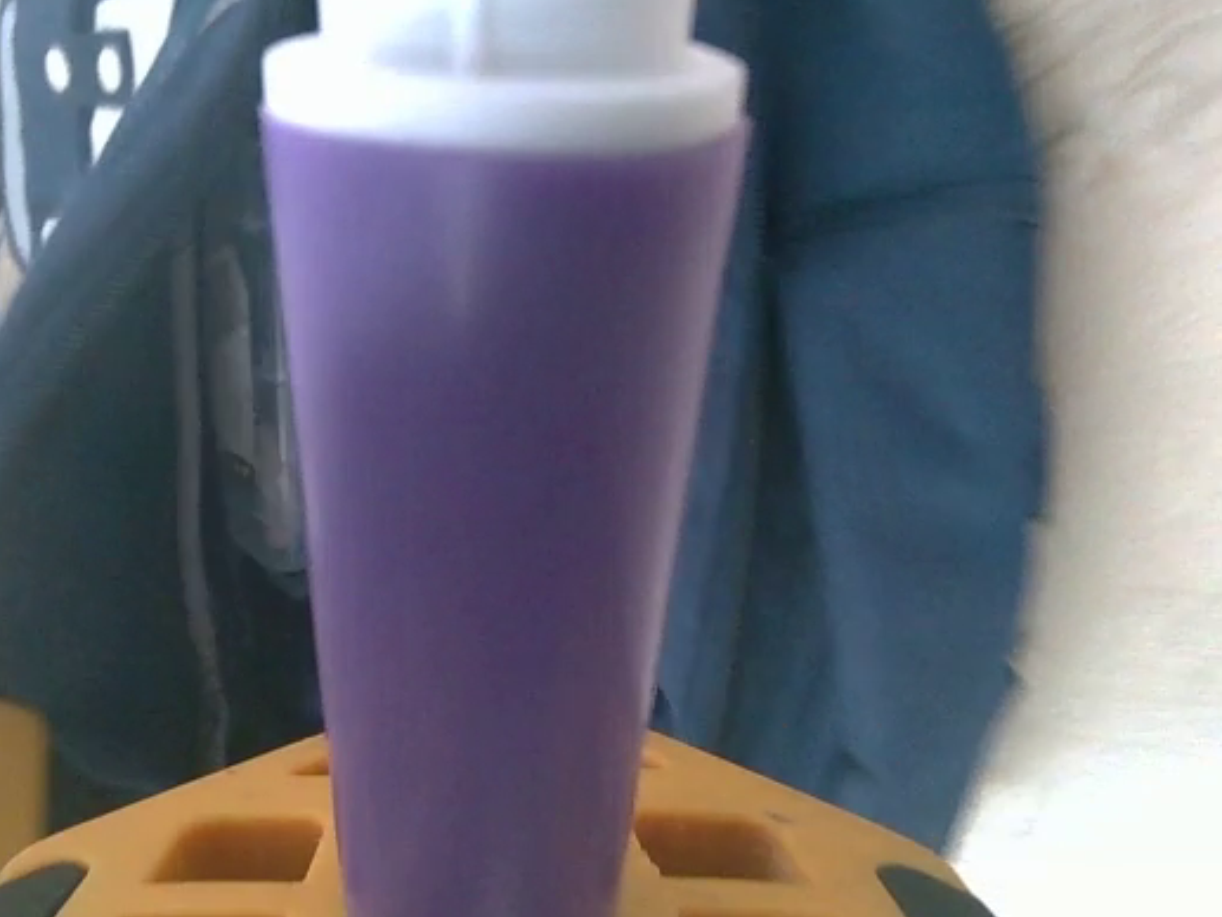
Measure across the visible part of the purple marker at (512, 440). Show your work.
Actual size ≈ 2.0 cm
Endpoints: (301, 440), (691, 440)
Size in the image = 691 - 301 = 390 px
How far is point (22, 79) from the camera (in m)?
0.30
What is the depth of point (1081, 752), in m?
0.19
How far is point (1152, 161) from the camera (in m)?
0.16
